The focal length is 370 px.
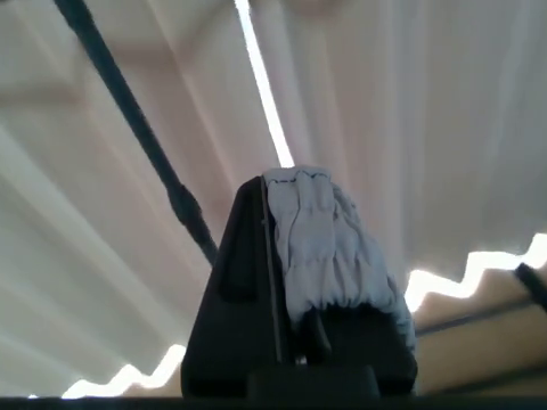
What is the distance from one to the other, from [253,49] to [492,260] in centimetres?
101.8

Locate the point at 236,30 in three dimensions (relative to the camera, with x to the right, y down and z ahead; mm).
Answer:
(-50, -234, 494)

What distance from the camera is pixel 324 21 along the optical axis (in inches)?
22.75

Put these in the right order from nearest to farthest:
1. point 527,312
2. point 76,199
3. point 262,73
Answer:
point 262,73, point 76,199, point 527,312

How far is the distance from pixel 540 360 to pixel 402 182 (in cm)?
63.7

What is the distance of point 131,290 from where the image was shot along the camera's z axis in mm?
910

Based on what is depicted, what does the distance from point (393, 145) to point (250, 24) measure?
366mm

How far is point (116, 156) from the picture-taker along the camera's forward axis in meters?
0.65

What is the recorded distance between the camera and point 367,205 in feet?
2.86

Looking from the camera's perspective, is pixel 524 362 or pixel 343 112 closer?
pixel 343 112

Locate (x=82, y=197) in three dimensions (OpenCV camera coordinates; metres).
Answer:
(-0.345, -0.014, 0.650)

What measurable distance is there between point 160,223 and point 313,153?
35.3 centimetres

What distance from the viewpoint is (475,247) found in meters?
1.08

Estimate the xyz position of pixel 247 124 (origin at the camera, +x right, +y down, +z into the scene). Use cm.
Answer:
(-4.3, -13.3, 61.2)

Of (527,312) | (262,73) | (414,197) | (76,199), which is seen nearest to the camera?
(262,73)

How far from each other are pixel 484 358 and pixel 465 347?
4.9 cm

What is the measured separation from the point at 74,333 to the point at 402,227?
2.958 feet

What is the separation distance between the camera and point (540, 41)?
68.5 centimetres

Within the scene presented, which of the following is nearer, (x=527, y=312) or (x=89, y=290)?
(x=89, y=290)

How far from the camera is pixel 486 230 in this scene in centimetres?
104.5

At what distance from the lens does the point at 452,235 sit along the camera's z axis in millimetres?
1004

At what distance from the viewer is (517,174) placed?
0.92 meters

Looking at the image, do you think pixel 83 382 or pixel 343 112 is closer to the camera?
pixel 343 112
